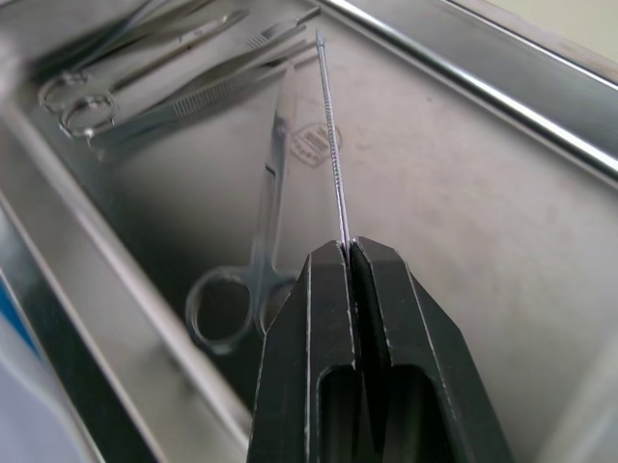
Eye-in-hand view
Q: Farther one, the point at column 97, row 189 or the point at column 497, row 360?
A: the point at column 97, row 189
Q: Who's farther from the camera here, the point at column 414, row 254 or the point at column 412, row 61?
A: the point at column 412, row 61
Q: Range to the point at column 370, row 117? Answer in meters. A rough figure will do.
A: about 0.14 m
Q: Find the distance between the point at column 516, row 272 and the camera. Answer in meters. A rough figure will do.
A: about 0.11 m
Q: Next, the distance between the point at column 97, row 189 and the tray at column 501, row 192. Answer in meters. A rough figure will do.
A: about 0.14 m
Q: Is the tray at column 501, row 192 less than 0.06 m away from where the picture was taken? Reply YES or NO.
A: NO
